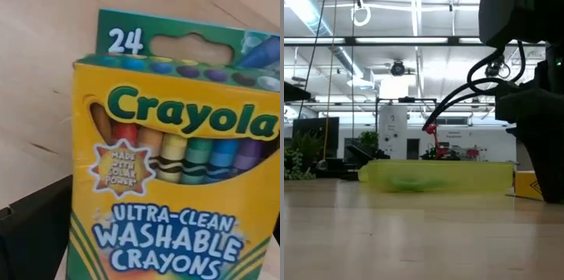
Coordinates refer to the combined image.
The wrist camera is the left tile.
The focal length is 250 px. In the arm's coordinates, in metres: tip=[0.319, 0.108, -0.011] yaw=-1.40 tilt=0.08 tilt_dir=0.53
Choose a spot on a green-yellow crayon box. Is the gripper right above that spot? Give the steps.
Green-yellow crayon box: pixel (189, 155)
Where the gripper would land: (173, 183)
Offset right in the picture ≈ 0.002 m
Offset up in the picture ≈ 0.024 m
Picture right, in the arm's axes = (cos(yaw), sin(yaw)) = (cos(-1.40), sin(-1.40)) = (0.170, -0.985)
Picture up, in the arm's axes = (-sin(yaw), cos(yaw)) = (0.985, 0.170)
Move = offset right × picture right + offset up × picture up = 0.002 × (0.170, -0.985) + 0.024 × (0.985, 0.170) = (0.024, 0.002) m
Goal = tip + move = (0.319, 0.108) + (0.024, 0.002) = (0.343, 0.110) m
Length of the move = √(0.024² + 0.002²) = 0.024 m
Lined up (within 0.02 m)? 0.024 ≥ 0.02, so no
